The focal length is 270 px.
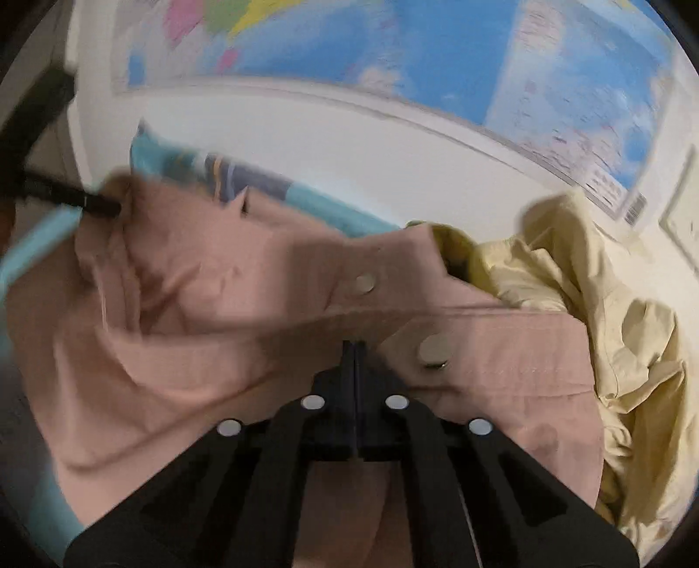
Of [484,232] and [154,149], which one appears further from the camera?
[154,149]

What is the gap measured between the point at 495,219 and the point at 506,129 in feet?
0.286

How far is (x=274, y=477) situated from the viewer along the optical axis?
0.048m

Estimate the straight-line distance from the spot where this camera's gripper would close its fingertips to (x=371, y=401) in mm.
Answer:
49

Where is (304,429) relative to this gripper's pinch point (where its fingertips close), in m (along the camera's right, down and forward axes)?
(-0.014, 0.004, -0.063)

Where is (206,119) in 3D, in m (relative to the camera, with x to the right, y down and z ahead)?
(-0.226, -0.256, 0.315)

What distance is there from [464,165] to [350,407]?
22.4 cm

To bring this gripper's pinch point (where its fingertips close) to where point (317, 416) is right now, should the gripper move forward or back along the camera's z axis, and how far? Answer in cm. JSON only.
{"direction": "back", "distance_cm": 5.8}

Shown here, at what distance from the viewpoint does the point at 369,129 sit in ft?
0.770

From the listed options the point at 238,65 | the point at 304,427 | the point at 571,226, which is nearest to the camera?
the point at 304,427

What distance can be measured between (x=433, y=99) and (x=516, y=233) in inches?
5.79

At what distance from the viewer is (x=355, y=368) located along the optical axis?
9.8 centimetres

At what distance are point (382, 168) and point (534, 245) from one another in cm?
16.3

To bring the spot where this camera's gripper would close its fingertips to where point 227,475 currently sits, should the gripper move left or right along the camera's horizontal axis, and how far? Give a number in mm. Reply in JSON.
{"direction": "left", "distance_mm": 31}

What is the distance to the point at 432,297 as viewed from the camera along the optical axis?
0.143 m

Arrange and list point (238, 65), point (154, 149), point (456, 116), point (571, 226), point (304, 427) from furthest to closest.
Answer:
point (154, 149), point (238, 65), point (456, 116), point (571, 226), point (304, 427)

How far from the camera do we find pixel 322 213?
297mm

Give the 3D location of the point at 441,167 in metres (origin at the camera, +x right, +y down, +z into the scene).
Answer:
(0.085, -0.108, 0.225)

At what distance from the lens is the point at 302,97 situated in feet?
0.786

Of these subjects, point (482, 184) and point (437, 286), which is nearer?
point (437, 286)

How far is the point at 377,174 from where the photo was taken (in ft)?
0.857

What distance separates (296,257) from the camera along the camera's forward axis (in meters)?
0.188

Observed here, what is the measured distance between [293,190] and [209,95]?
8.63 inches

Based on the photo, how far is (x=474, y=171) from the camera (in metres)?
0.210

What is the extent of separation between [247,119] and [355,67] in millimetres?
167

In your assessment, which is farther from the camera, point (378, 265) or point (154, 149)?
point (154, 149)

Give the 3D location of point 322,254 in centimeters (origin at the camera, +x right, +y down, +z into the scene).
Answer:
(-2.0, -2.1, 18.5)
